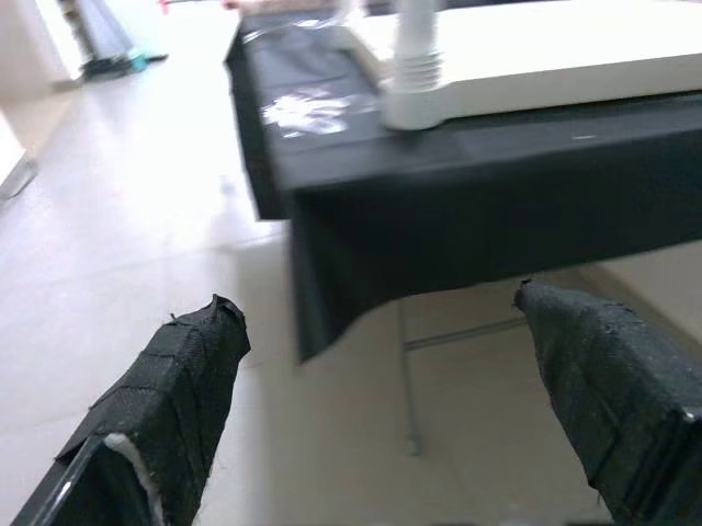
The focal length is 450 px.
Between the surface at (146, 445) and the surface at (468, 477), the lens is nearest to the surface at (146, 445).
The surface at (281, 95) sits 19.9 inches from the camera.
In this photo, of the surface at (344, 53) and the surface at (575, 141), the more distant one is the surface at (344, 53).
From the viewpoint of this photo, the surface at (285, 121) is 17.5 inches away.
